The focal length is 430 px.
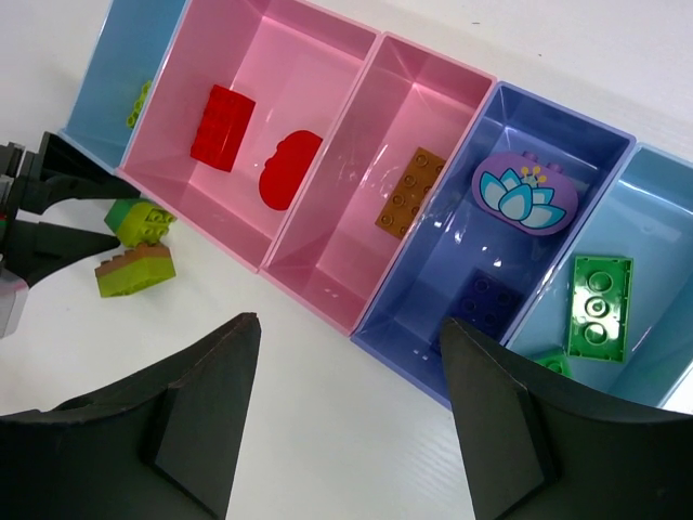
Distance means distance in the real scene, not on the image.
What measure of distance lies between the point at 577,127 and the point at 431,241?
0.107 m

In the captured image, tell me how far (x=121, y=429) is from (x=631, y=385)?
0.879 ft

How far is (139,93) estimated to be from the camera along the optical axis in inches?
14.99

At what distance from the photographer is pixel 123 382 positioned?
88mm

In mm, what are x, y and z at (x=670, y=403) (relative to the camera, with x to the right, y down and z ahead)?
(192, 84, 255)

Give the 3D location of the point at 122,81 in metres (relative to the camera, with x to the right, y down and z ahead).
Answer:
(-0.199, -0.158, 0.363)

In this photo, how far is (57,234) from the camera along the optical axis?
1.134 ft

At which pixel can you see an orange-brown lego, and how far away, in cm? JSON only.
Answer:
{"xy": [410, 192], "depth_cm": 30.1}

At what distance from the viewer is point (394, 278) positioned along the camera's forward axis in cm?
25.6

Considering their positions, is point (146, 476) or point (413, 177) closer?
point (146, 476)

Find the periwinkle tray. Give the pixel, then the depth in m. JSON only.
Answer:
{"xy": [433, 326], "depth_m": 0.306}

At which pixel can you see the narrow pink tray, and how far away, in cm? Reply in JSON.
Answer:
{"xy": [326, 261], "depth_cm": 33.5}

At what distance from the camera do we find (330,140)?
10.24 inches

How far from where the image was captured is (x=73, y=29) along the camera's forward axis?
1.446 ft

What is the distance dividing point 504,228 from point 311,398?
7.81 inches

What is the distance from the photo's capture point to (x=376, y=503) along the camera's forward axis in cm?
32.5

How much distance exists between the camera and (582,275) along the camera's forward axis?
26.4cm

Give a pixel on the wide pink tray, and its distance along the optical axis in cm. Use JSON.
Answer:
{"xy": [164, 163], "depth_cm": 34.9}

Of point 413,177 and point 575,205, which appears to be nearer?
point 575,205

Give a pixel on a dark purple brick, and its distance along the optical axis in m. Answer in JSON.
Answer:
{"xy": [487, 298], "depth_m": 0.285}

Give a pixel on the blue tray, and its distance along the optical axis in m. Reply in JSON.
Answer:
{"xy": [650, 217], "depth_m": 0.257}

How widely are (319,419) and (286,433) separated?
3.5cm

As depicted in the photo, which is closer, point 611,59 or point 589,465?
point 589,465
